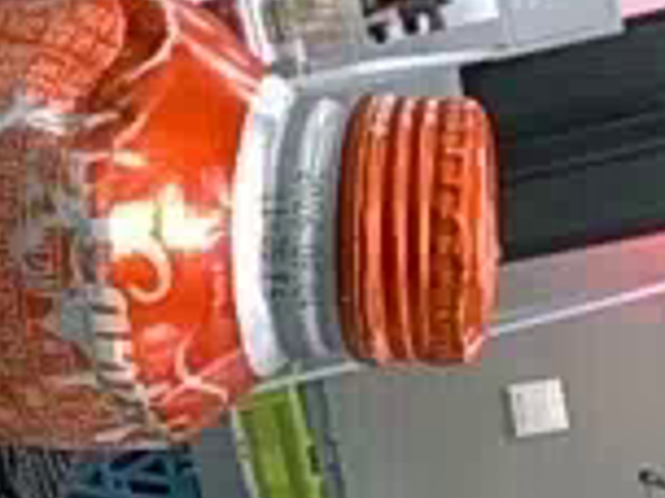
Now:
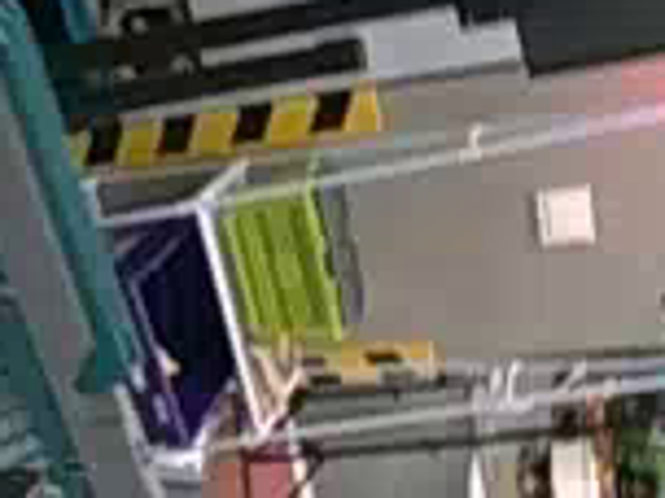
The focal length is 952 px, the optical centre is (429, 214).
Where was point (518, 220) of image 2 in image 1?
[494, 414]
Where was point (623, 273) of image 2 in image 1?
[598, 458]
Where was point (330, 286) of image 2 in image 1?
[315, 482]
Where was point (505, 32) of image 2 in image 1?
hidden
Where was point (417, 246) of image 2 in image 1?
[397, 444]
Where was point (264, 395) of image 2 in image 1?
out of view
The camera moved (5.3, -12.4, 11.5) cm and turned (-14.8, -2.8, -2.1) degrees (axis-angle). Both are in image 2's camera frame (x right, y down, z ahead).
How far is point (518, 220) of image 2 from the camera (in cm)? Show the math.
Same point in image 1: (494, 414)
Lens distortion: small
With the camera's turn undone = (494, 414) rotated by (14.8, 2.8, 2.1) degrees = (537, 169)
Disparity in y = 169 - 220 = -51 px
Pixels from centre = 169 - 214 = -45 px
Depth = (focal length * move down - pixels from centre * move ahead) / disparity = (952 * (-12.4) - (-45) * 11.5) / (-51) = (-11804.8 - (-517.5)) / (-51) = -11287.3 / (-51) = 221.3 cm
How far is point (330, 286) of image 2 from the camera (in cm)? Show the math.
Same point in image 1: (315, 482)
Lens distortion: small
With the camera's turn undone = (315, 482) rotated by (14.8, 2.8, 2.1) degrees = (361, 225)
Disparity in y = 225 - 286 = -61 px
Pixels from centre = 225 - 214 = 11 px
Depth = (focal length * move down - pixels from centre * move ahead) / disparity = (952 * (-12.4) - 11 * 11.5) / (-61) = (-11804.8 - 126.5) / (-61) = -11931.3 / (-61) = 195.6 cm
